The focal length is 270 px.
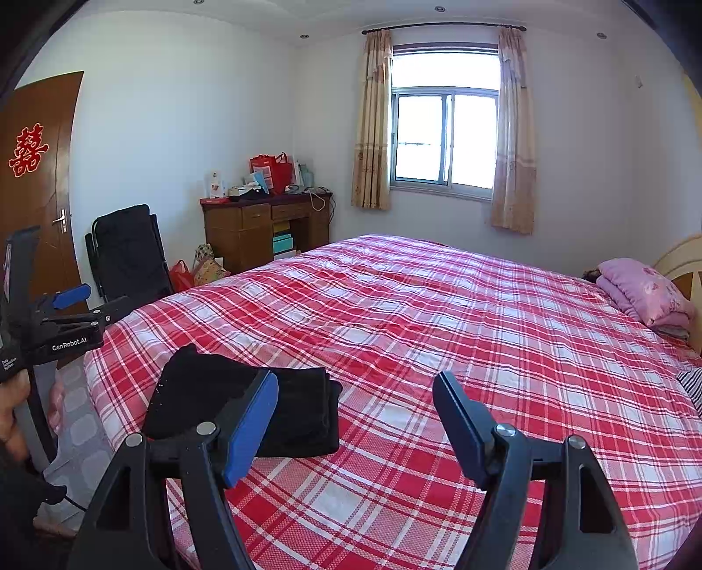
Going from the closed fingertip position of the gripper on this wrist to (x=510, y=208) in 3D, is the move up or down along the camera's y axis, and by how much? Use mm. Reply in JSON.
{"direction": "up", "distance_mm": 730}

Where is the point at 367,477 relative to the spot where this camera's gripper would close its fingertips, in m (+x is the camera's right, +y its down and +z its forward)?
(0.015, 0.179, 0.150)

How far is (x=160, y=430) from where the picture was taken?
10.37 inches

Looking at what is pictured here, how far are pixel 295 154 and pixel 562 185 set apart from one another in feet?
8.731

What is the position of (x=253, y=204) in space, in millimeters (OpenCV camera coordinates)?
(-789, -763, 1920)

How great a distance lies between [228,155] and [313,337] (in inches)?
94.48

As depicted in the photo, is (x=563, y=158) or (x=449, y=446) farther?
(x=563, y=158)

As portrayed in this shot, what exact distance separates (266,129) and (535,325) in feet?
9.525

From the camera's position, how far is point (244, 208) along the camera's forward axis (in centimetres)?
186.8

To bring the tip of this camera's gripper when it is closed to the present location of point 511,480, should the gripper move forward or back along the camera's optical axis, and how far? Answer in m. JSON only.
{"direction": "back", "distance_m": 0.079}

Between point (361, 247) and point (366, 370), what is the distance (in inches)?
35.30

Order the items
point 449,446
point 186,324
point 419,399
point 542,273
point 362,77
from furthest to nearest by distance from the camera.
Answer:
point 362,77 > point 542,273 > point 186,324 > point 419,399 > point 449,446

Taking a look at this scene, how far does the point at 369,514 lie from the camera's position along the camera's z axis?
9.14 inches

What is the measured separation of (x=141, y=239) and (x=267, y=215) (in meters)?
1.079

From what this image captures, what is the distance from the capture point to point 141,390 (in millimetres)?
345

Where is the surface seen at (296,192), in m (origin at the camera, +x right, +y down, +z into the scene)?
(-0.554, -1.054, 2.434)

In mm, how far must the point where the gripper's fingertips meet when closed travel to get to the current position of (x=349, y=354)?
390

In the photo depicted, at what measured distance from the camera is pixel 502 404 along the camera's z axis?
384 mm

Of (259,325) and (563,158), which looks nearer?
(259,325)

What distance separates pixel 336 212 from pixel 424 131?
3.999 feet

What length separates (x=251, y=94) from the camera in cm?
202.1

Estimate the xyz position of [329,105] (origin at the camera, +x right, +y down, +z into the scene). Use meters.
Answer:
(-0.252, -2.038, 2.262)

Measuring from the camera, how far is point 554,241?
1.667 m

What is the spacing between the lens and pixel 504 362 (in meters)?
0.489

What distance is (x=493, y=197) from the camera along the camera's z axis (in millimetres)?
1788

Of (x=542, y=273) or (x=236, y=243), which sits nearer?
(x=542, y=273)

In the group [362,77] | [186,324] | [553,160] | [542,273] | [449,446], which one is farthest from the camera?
[362,77]
